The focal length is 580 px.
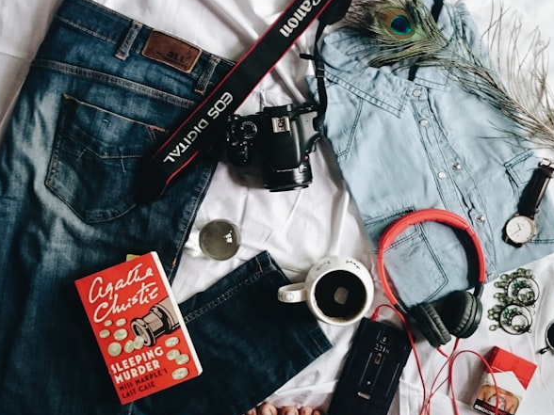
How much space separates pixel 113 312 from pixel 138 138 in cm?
32

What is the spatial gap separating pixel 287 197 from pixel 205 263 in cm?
20

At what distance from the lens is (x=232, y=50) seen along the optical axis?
1.17m

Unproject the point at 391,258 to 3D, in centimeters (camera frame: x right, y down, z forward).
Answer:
(22, 10, 111)

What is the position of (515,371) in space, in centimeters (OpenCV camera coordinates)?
(46, 31, 108)

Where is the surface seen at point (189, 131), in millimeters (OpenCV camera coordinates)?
(-158, -139, 1082)

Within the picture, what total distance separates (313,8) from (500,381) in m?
0.79

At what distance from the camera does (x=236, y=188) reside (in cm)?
114

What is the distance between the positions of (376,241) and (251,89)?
0.37 m

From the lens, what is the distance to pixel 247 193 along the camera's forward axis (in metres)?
1.14

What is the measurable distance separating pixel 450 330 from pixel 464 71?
19.4 inches

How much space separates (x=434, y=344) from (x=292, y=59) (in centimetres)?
61

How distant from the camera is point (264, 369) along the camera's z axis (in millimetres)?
1101

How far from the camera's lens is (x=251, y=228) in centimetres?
113

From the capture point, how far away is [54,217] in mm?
1099

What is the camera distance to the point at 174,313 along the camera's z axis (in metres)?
1.07

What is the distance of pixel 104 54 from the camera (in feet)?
3.64

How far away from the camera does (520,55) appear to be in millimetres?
1142
